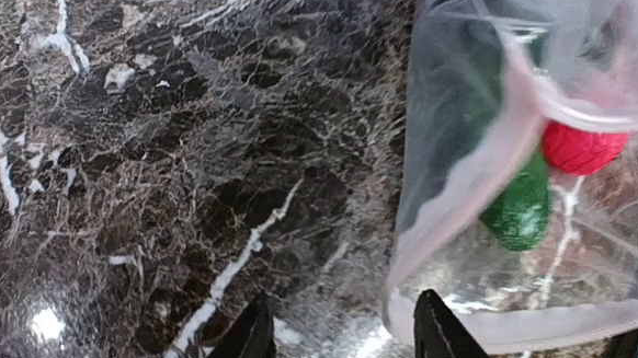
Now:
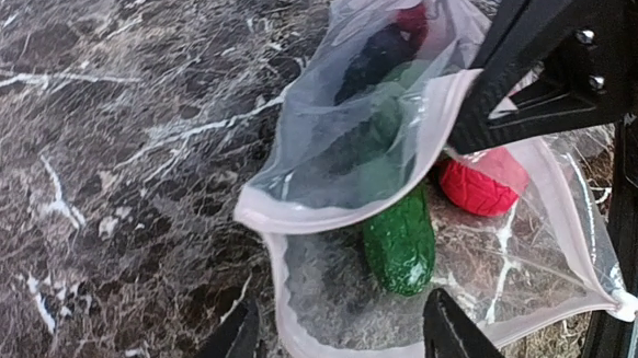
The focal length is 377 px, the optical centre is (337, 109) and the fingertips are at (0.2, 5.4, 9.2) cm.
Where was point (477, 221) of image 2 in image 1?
[552, 176]
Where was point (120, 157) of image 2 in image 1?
out of view
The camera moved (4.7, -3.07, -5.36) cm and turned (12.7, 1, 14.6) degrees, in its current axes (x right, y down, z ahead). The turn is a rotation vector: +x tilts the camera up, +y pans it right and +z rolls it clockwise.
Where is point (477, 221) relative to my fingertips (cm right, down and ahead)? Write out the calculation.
In image 1: (552, 176)
Lens distortion: too large to triangulate
Estimated depth ~ 27.5 cm
Right of the camera ~ 11.1 cm
Down from the camera ~ 8.8 cm
Offset = (right, down, depth) - fingertips = (11.1, 8.8, 27.5) - (0.2, 5.4, 9.2) = (10.9, 3.4, 18.3) cm
If I closed now, would that point be between the fingertips? no
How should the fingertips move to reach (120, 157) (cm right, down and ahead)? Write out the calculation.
In image 1: out of view, so can't triangulate
Estimated depth ~ 23.8 cm
Right of the camera ~ -15.6 cm
Down from the camera ~ 3.4 cm
Offset = (right, down, depth) - fingertips = (-15.6, 3.4, 23.8) - (0.2, 5.4, 9.2) = (-15.8, -2.0, 14.6) cm
If I closed now, would that point be between the fingertips? no
